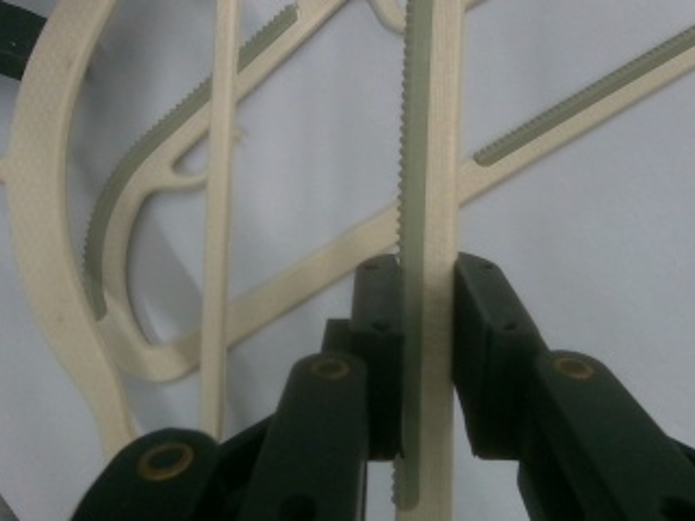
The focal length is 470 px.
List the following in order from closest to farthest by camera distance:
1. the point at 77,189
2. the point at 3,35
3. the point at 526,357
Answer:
the point at 526,357 < the point at 3,35 < the point at 77,189

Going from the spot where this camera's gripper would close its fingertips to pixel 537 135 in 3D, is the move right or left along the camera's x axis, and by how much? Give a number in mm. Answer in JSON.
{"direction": "right", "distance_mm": 48}

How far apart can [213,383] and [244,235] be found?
0.051 m

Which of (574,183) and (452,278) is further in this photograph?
(574,183)

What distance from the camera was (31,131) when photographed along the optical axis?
0.377 ft

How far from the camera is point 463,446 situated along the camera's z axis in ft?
0.526

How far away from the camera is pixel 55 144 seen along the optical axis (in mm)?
115

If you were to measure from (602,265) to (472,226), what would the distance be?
48 mm

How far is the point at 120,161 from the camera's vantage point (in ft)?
0.534

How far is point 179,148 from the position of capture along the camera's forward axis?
0.157 m

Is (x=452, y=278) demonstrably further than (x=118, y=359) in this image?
No

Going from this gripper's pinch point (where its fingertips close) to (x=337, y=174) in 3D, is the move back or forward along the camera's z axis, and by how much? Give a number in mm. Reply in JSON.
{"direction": "forward", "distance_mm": 49}

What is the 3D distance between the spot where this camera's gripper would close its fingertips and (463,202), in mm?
59

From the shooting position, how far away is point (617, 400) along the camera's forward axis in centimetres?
5.9

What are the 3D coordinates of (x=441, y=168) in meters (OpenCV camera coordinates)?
(0.018, -0.017, 0.087)

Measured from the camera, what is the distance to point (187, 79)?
162 mm

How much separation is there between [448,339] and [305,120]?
100 mm

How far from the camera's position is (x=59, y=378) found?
0.166 metres

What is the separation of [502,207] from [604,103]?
1.95 inches

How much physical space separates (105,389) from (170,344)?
3.5 centimetres

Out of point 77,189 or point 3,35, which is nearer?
point 3,35

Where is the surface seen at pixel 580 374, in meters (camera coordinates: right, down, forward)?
(0.033, 0.016, 0.065)

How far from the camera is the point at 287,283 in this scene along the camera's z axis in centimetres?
16.1

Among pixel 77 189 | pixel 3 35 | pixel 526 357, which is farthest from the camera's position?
pixel 77 189

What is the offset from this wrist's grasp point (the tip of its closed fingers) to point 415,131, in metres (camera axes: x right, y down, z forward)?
(-0.004, -0.031, -0.024)

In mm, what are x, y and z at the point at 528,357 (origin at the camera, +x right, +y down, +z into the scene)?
(28, 15, 70)

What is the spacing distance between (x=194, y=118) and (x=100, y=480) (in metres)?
0.129
